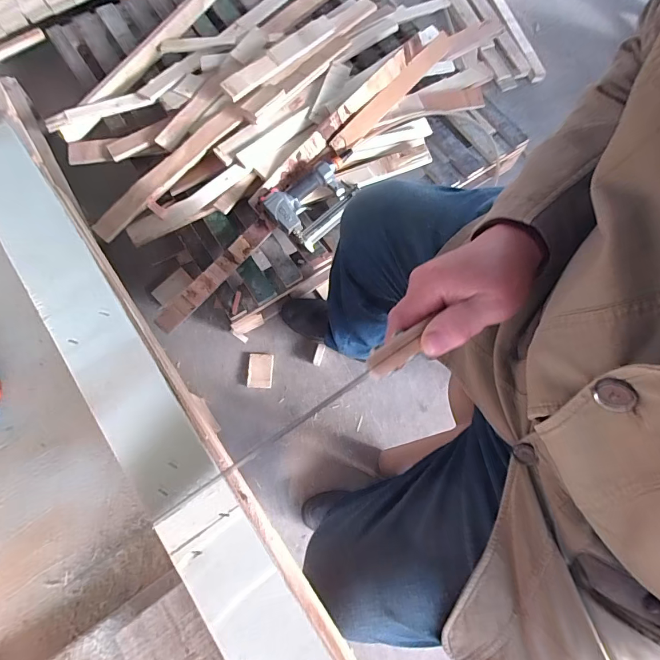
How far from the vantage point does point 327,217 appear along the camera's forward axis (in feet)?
3.12

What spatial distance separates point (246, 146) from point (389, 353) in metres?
0.85

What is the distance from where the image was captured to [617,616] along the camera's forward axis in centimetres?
32.3

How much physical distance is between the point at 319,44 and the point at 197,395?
37.54 inches

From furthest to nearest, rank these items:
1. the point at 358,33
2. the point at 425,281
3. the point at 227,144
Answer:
the point at 358,33, the point at 227,144, the point at 425,281

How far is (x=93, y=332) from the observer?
13.17 inches

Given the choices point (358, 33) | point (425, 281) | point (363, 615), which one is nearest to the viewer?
point (425, 281)

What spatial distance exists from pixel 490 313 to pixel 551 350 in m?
0.05

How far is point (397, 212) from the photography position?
539mm

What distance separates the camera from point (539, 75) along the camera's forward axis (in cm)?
128.8

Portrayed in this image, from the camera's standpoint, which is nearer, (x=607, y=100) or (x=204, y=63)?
(x=607, y=100)

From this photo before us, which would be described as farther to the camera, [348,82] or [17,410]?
[348,82]

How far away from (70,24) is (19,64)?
7.61 inches

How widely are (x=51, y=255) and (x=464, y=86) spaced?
3.725 feet

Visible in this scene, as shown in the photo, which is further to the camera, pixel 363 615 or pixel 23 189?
pixel 363 615

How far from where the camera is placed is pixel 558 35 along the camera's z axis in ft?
4.44

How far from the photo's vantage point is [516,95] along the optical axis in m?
1.28

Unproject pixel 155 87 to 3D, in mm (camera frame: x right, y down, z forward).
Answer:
(-455, -631, 1033)

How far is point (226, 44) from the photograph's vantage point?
1097 millimetres

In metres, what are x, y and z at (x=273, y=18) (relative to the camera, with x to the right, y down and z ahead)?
(-0.167, -0.916, 1.163)

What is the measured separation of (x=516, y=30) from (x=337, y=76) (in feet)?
2.51

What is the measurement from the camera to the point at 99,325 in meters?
0.34

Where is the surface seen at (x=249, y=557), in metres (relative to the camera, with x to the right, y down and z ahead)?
(-0.059, 0.166, 0.288)
